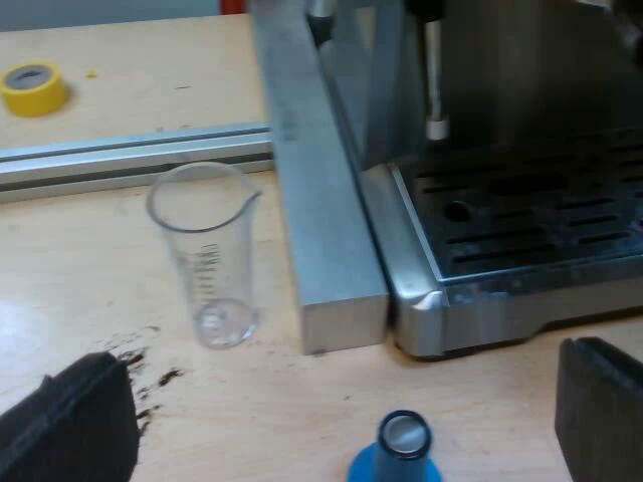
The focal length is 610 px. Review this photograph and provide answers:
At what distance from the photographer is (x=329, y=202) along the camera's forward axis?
1.352 feet

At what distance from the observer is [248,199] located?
0.312 meters

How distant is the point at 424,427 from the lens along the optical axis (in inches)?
11.13

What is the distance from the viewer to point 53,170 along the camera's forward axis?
18.80 inches

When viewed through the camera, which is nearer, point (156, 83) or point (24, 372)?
point (24, 372)

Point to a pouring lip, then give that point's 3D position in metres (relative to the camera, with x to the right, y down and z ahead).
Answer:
(251, 201), at (-0.040, -0.028, 0.312)

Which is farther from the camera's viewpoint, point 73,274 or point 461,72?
point 73,274

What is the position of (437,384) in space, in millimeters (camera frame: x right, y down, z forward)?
(66, 79, 376)

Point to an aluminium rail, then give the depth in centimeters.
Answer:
(131, 151), 48.3 centimeters

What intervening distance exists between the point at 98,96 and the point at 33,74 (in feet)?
0.192

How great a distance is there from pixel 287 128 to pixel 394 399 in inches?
8.75

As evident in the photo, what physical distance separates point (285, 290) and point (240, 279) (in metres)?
0.075

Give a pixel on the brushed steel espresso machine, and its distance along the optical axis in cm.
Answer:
(472, 301), 35.1 cm

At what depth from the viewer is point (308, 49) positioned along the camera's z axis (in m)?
0.544

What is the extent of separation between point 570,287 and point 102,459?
0.313 meters

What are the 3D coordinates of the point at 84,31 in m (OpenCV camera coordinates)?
(-0.262, -0.241, 0.659)

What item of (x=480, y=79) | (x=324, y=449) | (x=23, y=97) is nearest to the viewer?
(x=324, y=449)

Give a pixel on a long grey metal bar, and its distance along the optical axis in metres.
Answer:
(322,200), 0.414 metres

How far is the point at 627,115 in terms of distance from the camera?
0.444 metres

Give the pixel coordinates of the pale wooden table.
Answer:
(100, 301)

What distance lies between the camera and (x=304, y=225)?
39.8cm

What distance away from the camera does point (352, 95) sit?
437mm

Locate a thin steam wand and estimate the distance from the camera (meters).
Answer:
(434,75), 0.374 meters
